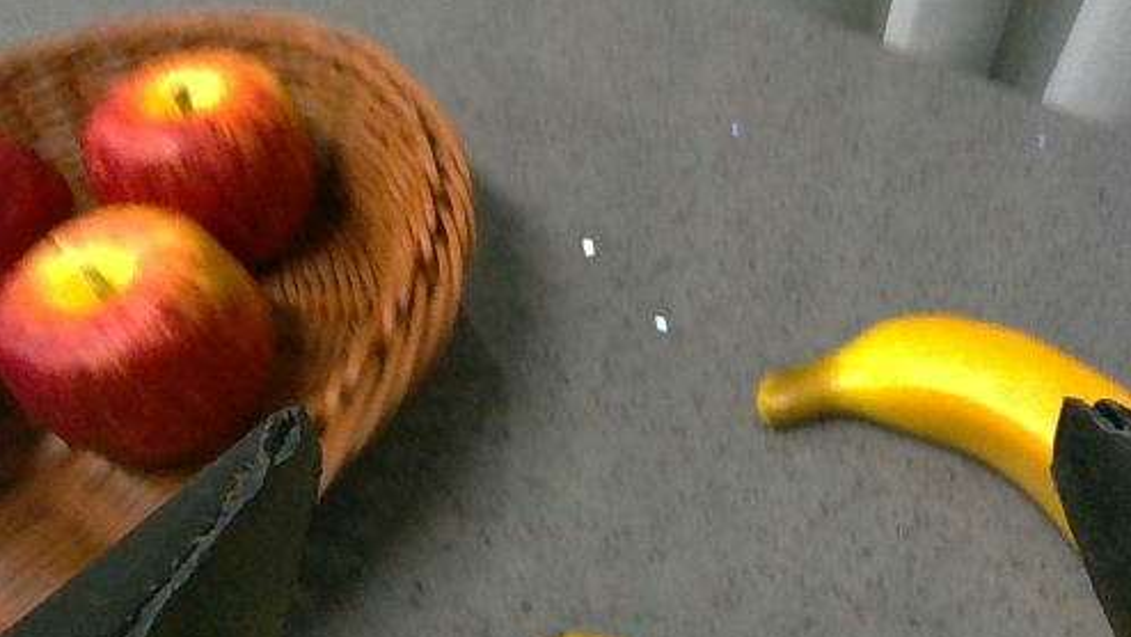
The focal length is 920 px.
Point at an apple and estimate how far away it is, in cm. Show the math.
Pixel: (200, 131)
Edges: (101, 97), (314, 187)
Size in pixels = √((314 - 101)² + (187 - 97)²) = 231 px
True size ≈ 7.7 cm
Distance = focal length · true size / size in pixels = 920 · 7.7 / 231 = 30.7 cm
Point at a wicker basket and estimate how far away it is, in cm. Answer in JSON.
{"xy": [42, 486], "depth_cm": 28.2}
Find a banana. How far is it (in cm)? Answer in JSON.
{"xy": [978, 388], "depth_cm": 26.6}
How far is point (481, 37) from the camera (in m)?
0.48
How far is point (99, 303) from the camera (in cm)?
24.8
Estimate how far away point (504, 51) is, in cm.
47.0
